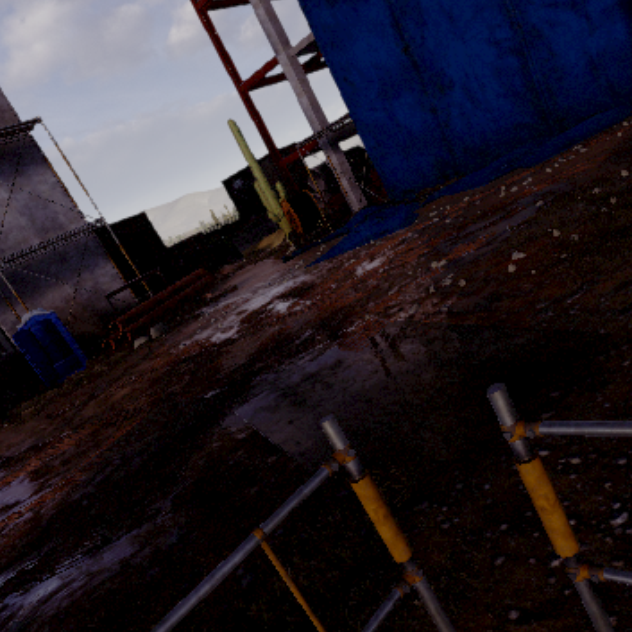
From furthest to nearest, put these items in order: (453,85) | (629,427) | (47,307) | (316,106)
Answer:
(316,106)
(47,307)
(453,85)
(629,427)

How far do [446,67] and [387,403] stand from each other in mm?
17603

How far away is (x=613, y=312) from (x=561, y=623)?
3.19 m

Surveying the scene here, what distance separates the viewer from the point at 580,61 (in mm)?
16394

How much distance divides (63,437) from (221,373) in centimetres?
387

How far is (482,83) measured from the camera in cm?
1896

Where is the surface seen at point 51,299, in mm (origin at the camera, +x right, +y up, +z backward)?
(-9757, 532, -23966)

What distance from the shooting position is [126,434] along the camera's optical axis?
968cm

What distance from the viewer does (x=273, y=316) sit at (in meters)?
13.5

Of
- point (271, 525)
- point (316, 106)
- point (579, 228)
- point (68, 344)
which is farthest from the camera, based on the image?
point (316, 106)

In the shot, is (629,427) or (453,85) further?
(453,85)

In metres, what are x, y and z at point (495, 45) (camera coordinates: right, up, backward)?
(5.84, 8.66, -18.07)

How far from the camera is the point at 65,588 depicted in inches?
208

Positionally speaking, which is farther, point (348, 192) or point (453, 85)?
point (348, 192)

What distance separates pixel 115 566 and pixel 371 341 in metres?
3.80

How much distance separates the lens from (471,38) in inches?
729

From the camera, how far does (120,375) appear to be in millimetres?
15822

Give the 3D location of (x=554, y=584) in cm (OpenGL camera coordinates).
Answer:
(113, -128, -251)

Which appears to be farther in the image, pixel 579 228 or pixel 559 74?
pixel 559 74

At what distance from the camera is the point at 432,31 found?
19.4m

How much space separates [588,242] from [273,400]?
4.42 meters

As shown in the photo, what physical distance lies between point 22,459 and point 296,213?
1544cm

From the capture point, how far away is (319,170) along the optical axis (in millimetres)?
38444
